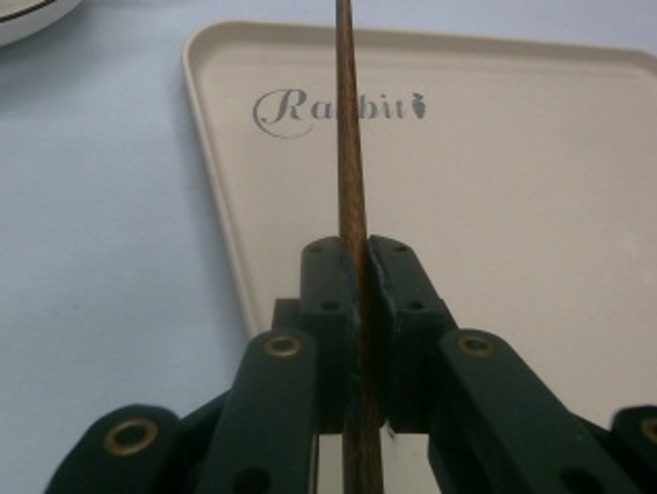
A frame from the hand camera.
From the lens, the stick at pixel 351,154 is about 12.5 centimeters away.
Depth-wise, of the point at 148,175 and the point at 479,63, the nearer is the point at 148,175.
Relative to the point at 347,291, the point at 291,90 is further back by 13.8 centimeters.
The distance from the camera to the point at 413,333 is 7.7 centimeters.
The image puts the point at 392,38 at a depth of 26.3 centimeters.
The estimated depth of the point at 409,50 from the camera is 27.1 centimeters.
The point at 148,175 and the stick at pixel 351,154 are 9.5 centimeters apart.
As the crow flies, the point at 347,291 to the point at 413,333 is 1.6 centimeters.
